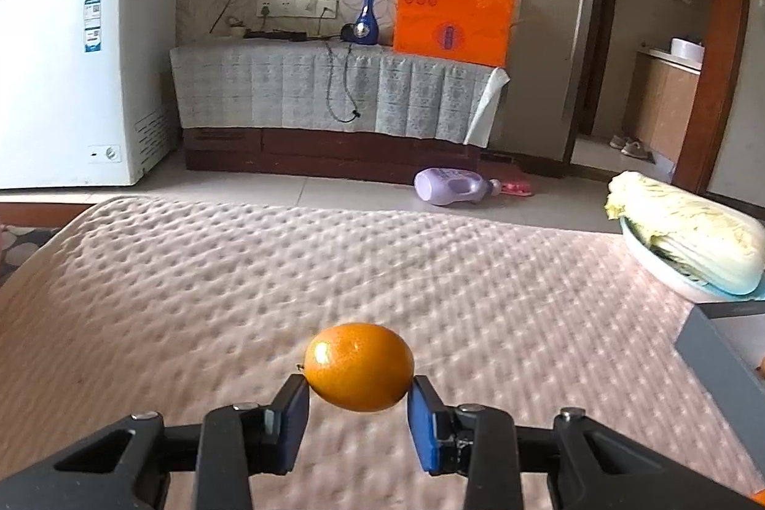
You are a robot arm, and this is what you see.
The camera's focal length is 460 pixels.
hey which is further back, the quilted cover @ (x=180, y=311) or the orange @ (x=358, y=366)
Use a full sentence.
Between the quilted cover @ (x=180, y=311) and the orange @ (x=358, y=366), the one lying at greater depth is the quilted cover.
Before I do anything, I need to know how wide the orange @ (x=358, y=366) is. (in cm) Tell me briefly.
The true width of the orange @ (x=358, y=366) is 3.5 cm.
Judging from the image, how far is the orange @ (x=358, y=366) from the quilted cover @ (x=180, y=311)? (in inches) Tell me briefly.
The orange @ (x=358, y=366) and the quilted cover @ (x=180, y=311) are 8.0 in apart.
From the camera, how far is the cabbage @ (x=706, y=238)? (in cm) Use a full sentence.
Along the camera's viewing axis, the cabbage @ (x=706, y=238) is 36.1 cm out.
